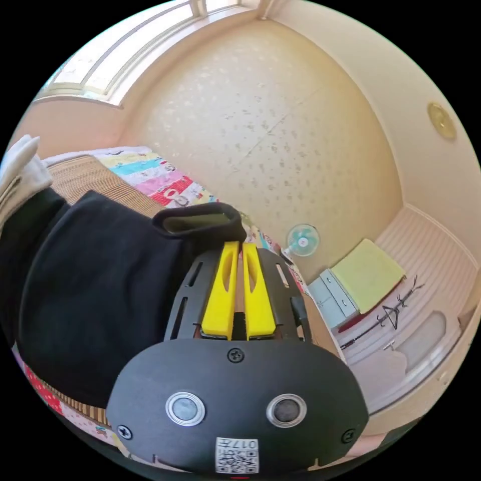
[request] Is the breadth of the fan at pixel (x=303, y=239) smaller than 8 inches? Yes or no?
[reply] No
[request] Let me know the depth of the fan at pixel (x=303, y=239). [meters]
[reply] Roughly 1.567 meters
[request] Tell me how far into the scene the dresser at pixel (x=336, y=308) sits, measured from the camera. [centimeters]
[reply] Roughly 177.8 centimeters
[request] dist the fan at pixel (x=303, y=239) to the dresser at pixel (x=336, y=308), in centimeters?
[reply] Roughly 129.5 centimeters
